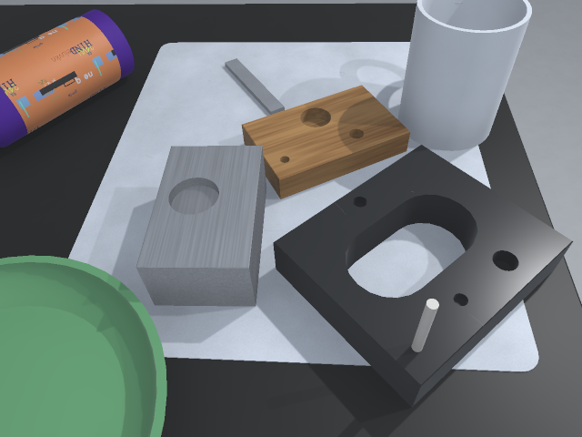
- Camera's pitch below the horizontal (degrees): 49
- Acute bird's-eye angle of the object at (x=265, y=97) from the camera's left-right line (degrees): 59
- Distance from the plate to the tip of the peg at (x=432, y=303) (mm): 41
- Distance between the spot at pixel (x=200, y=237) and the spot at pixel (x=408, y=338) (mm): 124
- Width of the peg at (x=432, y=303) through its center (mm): 5
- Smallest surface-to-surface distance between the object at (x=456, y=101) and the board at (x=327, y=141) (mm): 11
